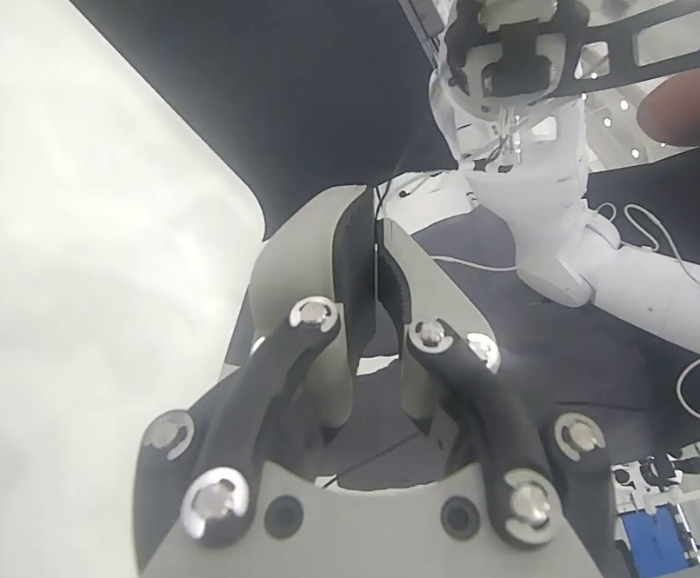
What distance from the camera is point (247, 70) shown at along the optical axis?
0.660 metres

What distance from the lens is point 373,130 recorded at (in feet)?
2.401

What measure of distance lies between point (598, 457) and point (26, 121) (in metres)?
0.405

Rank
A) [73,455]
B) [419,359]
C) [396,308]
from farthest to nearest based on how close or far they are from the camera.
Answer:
[73,455], [396,308], [419,359]

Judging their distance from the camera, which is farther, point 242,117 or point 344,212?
point 242,117

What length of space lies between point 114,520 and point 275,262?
27.4 centimetres

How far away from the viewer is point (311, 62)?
643 millimetres

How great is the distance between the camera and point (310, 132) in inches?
29.24

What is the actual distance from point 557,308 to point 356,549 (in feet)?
1.796

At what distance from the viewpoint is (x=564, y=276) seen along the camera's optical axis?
489 mm

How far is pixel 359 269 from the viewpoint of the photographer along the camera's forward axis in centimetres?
11.5

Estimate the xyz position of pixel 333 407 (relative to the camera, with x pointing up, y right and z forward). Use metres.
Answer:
(-0.026, -0.004, 0.097)

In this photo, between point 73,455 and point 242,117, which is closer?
point 73,455

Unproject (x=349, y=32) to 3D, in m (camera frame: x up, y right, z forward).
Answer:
(0.399, -0.003, 0.603)

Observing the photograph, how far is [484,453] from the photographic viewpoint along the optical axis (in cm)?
7.3

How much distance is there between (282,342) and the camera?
0.290 ft

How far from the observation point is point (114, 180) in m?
0.362

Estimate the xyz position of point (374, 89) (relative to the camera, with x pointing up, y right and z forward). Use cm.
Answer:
(33.9, 4.0, 67.1)

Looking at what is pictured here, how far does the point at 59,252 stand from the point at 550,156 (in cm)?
38.5

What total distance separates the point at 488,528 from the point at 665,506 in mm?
6015

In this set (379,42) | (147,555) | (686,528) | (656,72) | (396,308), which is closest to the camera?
(147,555)

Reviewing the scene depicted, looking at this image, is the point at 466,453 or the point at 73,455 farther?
the point at 73,455

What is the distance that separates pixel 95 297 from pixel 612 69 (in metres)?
0.370
